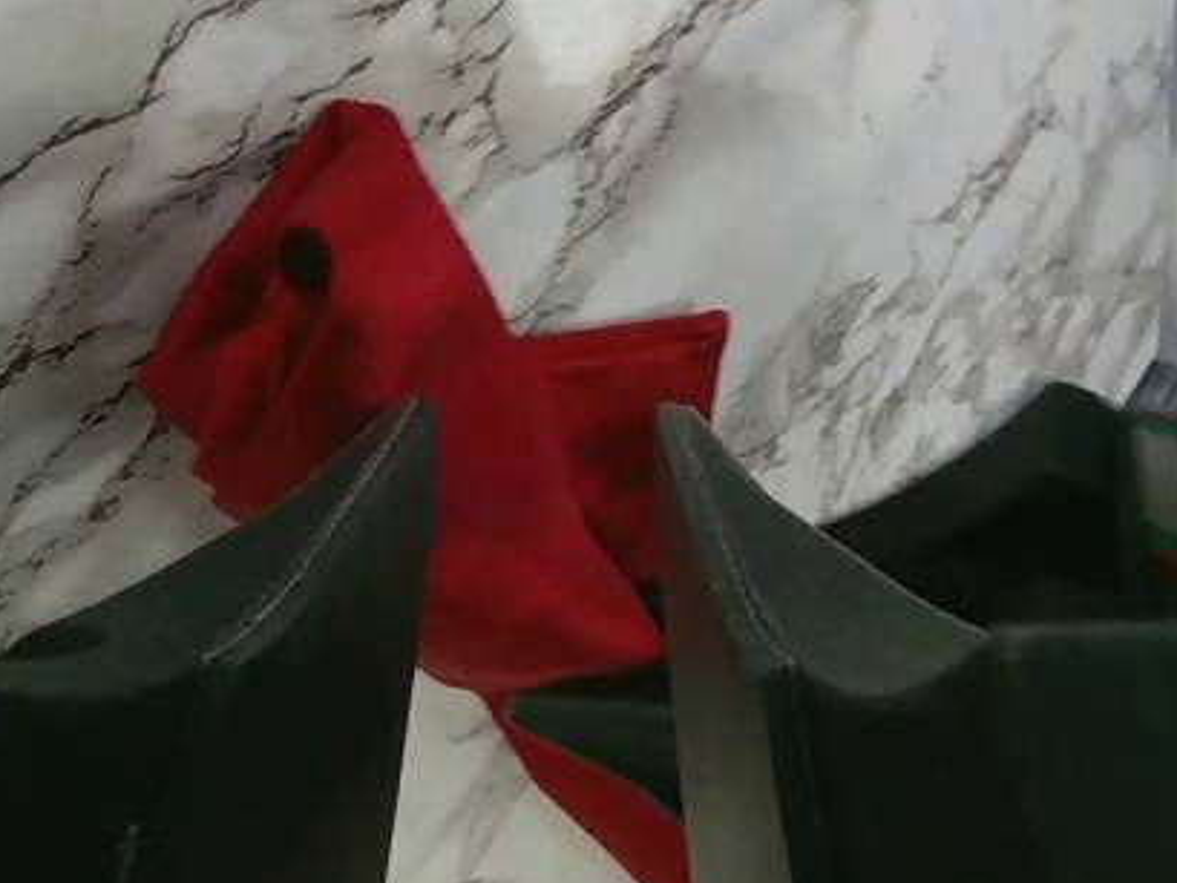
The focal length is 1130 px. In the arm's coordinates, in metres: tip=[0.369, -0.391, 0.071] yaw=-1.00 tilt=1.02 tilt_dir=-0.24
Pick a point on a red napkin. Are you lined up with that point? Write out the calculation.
Red napkin: pixel (343, 303)
Going straight down, the gripper lands at: (348, 366)
Error right in the picture ≈ 0.001 m
Error up in the picture ≈ 0.010 m
Picture right, in the arm's axes = (cos(yaw), sin(yaw)) = (cos(-1.00), sin(-1.00)) = (0.540, -0.841)
Picture up, in the arm's axes = (-sin(yaw), cos(yaw)) = (0.841, 0.540)
Move = error right × picture right + error up × picture up = 0.001 × (0.540, -0.841) + 0.010 × (0.841, 0.540) = (0.009, 0.005) m
Goal = tip + move = (0.369, -0.391) + (0.009, 0.005) = (0.378, -0.386) m
Distance to move = √(0.009² + 0.005²) = 0.010 m
Lined up (within 0.02 m)? 0.010 < 0.02, so yes
